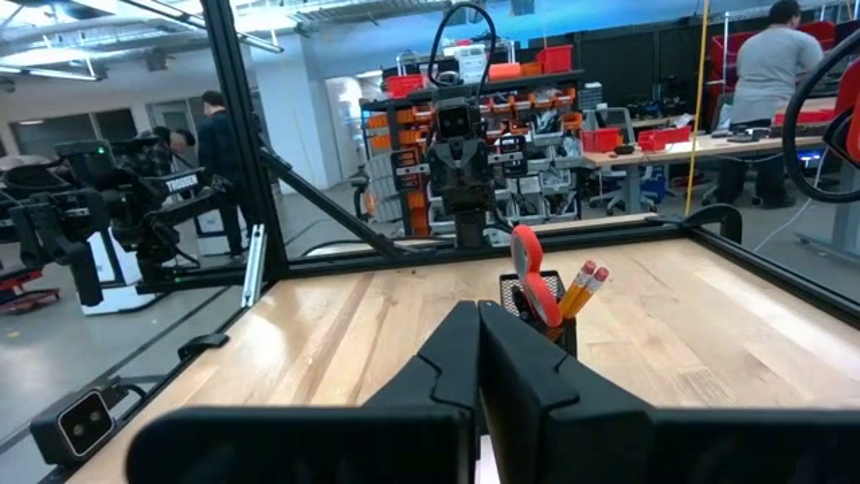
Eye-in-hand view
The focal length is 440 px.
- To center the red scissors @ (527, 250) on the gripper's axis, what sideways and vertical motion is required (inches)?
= right 2.0; down 2.0
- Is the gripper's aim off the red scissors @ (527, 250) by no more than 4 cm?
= No.
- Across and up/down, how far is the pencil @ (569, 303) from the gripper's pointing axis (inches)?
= right 3.1; down 3.2
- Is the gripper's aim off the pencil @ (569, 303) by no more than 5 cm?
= No.
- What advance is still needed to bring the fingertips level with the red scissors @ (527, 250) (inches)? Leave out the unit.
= 6.7
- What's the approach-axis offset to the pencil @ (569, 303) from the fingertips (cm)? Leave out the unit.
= 15.7
